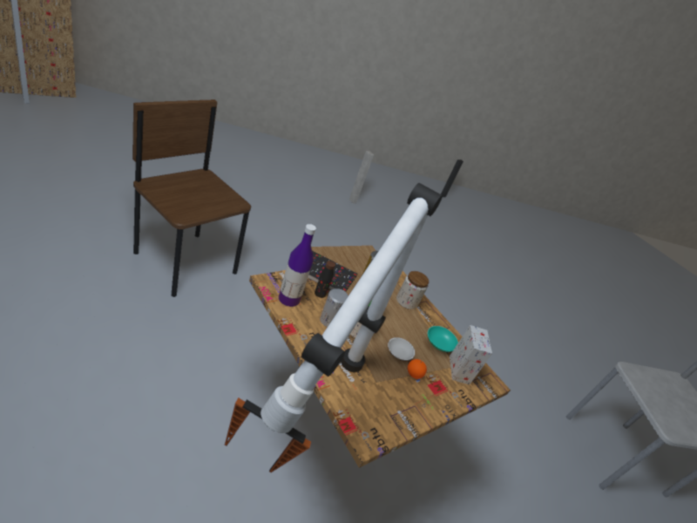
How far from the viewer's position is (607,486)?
2203 mm

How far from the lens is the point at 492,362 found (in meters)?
2.661

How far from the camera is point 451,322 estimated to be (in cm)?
284.0

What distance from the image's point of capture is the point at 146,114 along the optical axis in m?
2.042

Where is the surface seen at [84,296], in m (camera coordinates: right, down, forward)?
(-1.256, 0.168, 2.152)

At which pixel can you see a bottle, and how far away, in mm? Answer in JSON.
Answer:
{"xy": [325, 280], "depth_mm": 1535}

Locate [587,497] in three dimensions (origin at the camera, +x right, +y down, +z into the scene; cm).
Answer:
(112.3, 110.7, 212.0)

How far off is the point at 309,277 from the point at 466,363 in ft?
2.025

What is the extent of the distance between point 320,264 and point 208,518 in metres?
0.972

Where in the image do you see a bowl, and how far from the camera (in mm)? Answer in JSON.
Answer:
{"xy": [442, 338], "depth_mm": 1601}

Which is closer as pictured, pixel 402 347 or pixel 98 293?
pixel 402 347

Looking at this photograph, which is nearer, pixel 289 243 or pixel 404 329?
pixel 404 329

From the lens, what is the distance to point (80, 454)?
161.4cm

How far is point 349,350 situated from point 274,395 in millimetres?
552

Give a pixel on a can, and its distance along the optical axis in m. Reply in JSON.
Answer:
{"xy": [333, 305], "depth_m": 1.421}

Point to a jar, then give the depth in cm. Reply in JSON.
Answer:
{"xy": [412, 289], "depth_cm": 162.1}

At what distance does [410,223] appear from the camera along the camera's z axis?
94.8cm

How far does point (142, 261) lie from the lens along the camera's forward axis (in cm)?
244.8

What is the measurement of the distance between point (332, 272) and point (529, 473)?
1.450 meters

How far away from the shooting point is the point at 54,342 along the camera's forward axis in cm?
192.3

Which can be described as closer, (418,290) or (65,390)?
(418,290)
